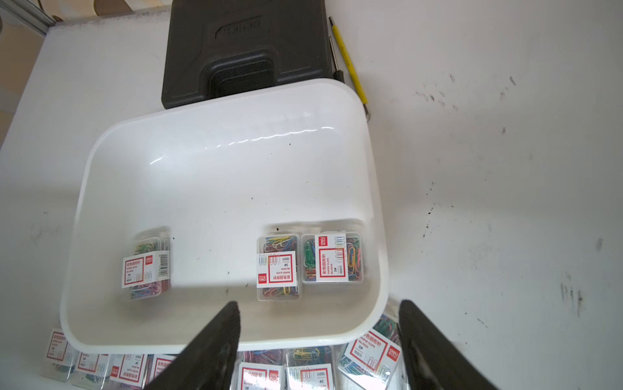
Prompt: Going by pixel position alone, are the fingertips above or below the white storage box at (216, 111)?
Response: Below

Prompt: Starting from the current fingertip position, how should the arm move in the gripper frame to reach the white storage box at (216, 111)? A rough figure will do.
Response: Left 13 cm; up 5 cm; forward 22 cm

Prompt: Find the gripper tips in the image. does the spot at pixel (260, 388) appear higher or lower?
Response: Lower

